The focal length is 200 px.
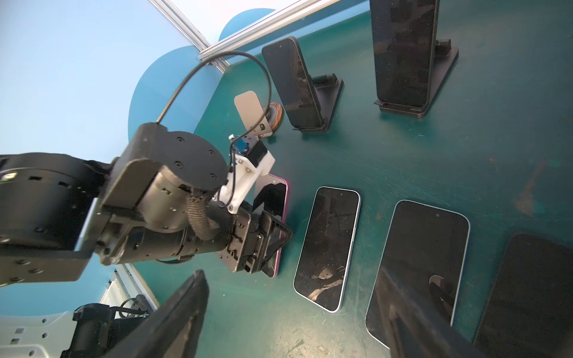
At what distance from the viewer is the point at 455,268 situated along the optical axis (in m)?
0.205

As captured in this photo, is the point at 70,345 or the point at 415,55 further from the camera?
the point at 70,345

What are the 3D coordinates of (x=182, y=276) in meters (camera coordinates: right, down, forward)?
(-0.225, 0.213, 0.442)

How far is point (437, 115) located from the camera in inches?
10.95

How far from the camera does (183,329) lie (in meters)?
0.080

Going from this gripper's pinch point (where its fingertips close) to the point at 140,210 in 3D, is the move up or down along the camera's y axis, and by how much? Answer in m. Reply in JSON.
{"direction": "up", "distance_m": 0.024}

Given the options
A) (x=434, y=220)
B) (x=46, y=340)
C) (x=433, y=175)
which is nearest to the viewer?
(x=434, y=220)

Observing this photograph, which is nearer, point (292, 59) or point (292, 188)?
point (292, 59)

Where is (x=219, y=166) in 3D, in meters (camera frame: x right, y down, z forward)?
(-0.053, -0.005, 0.161)

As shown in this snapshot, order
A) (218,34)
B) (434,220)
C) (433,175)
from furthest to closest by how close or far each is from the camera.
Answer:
(218,34) → (433,175) → (434,220)

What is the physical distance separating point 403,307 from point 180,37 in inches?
35.23

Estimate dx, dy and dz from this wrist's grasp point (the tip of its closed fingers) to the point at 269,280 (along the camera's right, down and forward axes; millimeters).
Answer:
(-26, 109, 225)

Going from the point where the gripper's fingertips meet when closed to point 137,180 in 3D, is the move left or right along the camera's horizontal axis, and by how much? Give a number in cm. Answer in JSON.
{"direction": "left", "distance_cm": 10.2}

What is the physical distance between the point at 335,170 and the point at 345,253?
0.404 feet

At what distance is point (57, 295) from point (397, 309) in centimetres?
86.7

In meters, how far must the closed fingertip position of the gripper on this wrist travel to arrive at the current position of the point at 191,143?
0.117

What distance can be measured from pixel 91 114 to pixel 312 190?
2.181 ft

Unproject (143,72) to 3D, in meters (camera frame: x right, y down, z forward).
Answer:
(-0.454, -0.300, 0.641)

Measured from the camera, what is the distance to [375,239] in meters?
0.259

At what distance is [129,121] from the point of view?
637 millimetres

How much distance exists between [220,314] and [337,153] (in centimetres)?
32.7

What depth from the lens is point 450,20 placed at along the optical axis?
32.6cm

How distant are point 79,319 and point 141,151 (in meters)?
0.382

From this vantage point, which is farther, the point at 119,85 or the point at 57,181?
the point at 119,85

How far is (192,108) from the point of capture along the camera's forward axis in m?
0.750

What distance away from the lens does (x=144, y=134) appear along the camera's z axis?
0.442ft

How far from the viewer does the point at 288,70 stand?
314 millimetres
